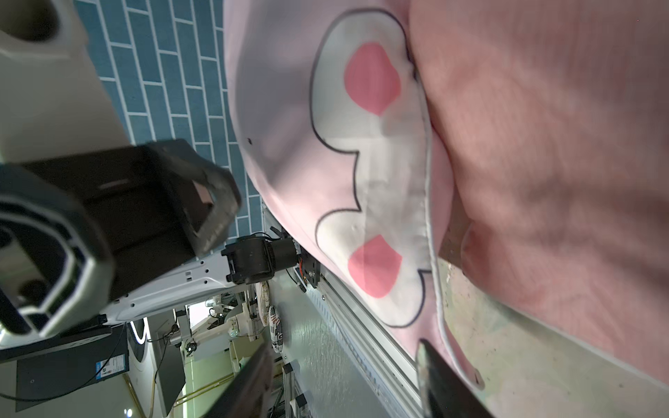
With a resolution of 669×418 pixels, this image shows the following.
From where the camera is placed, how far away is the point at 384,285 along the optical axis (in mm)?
123

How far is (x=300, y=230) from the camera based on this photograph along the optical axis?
0.147m

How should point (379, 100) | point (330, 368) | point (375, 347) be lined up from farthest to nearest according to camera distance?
point (330, 368) → point (375, 347) → point (379, 100)

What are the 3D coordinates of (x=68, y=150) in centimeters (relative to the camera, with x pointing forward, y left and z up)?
(11.4, 12.8, 2.6)

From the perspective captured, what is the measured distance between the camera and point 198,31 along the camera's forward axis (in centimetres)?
55.7

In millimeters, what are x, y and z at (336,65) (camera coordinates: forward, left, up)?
(109, -1, 61)

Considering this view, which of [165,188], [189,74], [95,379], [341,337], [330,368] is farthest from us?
[95,379]

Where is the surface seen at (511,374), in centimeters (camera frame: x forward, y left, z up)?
(17.9, -13.7, -12.0)

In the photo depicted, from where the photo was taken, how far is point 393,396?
0.306 metres

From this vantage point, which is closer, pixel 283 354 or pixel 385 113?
pixel 385 113

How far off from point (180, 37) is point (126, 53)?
11.4 cm

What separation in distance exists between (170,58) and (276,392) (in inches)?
55.35

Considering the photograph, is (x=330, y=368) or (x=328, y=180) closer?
(x=328, y=180)

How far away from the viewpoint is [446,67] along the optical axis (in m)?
0.097

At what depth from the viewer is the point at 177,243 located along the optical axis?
0.134m

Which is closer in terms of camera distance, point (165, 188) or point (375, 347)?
point (165, 188)

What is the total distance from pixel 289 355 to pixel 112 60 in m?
0.840

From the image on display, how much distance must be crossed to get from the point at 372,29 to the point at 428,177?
6.5cm

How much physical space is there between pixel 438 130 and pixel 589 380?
173mm

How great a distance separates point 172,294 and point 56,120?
33.9 centimetres

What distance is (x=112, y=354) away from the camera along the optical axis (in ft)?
2.250

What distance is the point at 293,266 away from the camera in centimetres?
54.2

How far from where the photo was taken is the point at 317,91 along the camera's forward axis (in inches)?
4.56
